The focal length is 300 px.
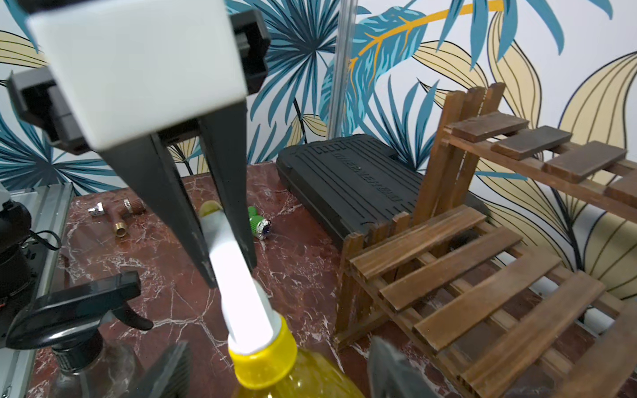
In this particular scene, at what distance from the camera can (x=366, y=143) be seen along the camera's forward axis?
774 millimetres

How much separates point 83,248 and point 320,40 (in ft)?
2.367

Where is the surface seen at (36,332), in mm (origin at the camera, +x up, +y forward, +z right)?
(-87, 187, -197)

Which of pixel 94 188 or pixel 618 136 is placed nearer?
pixel 618 136

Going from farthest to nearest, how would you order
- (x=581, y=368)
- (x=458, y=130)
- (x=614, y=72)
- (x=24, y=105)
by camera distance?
(x=614, y=72), (x=458, y=130), (x=581, y=368), (x=24, y=105)

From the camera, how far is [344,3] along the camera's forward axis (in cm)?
78.7

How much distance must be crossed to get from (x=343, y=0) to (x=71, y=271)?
0.833m

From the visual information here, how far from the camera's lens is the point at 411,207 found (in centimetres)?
56.2

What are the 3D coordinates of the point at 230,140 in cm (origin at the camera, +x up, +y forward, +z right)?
(2.3, 12.2, -3.8)

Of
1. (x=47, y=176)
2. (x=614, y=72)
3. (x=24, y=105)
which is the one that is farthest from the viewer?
(x=47, y=176)

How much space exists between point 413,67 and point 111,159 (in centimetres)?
70.1

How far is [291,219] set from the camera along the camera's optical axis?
627mm

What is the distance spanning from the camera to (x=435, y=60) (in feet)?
2.111

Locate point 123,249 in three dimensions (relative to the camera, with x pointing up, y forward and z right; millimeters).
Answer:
(-85, 499, -353)

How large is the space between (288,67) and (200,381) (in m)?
0.701

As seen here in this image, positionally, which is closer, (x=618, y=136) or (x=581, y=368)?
(x=581, y=368)

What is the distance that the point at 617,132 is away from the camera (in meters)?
0.454

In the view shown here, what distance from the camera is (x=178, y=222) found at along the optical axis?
0.122m

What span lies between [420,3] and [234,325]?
719mm

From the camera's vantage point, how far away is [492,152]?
300mm

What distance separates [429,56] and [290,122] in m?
0.396

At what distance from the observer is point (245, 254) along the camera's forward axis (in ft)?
0.464
